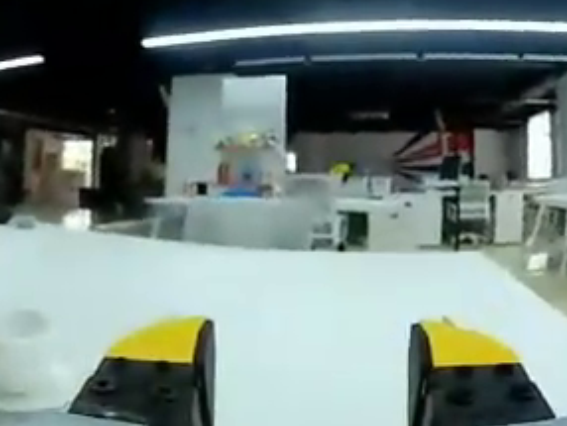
1. Work out whether point x=260, y=161 or point x=526, y=395 is the more distant one.
point x=260, y=161
2. Is point x=240, y=218 nearer the camera than point x=359, y=16, or is it the reverse?
point x=240, y=218
3. please estimate depth for point x=413, y=12
Answer in m. Digits only.
3.57
4. Depth to point x=345, y=16, please. Answer in m. Digits only.
3.74
